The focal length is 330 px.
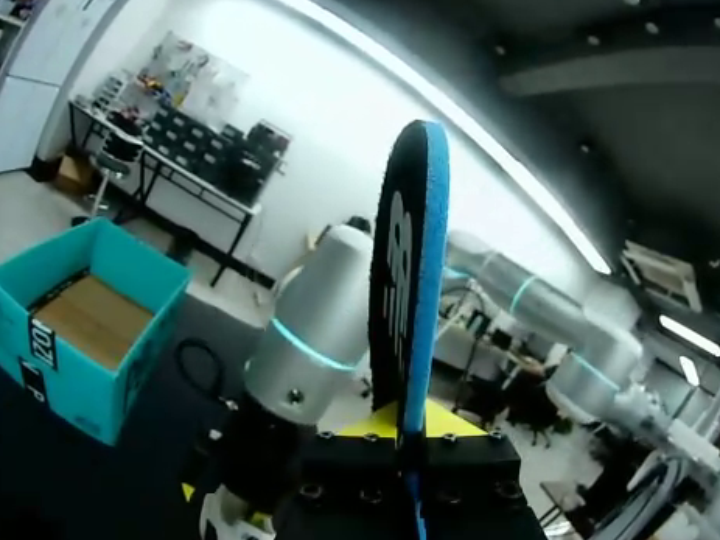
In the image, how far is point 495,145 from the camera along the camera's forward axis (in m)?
2.805

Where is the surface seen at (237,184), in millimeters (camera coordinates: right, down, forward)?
(-1043, -704, 2551)

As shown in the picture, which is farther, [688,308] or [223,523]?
[688,308]

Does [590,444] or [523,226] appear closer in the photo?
[523,226]

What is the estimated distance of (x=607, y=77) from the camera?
4.748 feet

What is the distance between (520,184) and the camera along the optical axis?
11.315 ft

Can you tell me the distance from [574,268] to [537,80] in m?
2.959

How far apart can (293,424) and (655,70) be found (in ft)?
7.561

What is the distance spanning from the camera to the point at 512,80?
7.892 feet

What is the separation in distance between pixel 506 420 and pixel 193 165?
4180 millimetres

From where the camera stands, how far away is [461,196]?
132.39 inches

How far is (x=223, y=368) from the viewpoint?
701mm

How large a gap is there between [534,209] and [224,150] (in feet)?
11.397

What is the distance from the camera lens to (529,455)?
2831 mm

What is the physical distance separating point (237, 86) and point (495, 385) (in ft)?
13.697

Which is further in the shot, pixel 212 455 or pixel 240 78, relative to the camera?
pixel 240 78

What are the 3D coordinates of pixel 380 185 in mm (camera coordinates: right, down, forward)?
(185, -827, 3165)

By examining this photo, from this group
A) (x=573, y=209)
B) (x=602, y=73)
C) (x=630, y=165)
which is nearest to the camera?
(x=602, y=73)

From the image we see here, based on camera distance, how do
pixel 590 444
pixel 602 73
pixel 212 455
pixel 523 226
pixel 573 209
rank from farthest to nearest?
pixel 590 444
pixel 523 226
pixel 573 209
pixel 602 73
pixel 212 455

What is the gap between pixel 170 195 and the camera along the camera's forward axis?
110.38 inches

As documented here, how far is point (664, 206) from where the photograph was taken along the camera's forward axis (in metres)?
2.392

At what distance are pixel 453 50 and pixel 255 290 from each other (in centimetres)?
301.2

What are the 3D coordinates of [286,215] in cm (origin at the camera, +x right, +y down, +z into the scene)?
(-71.1, -51.8, 308.3)
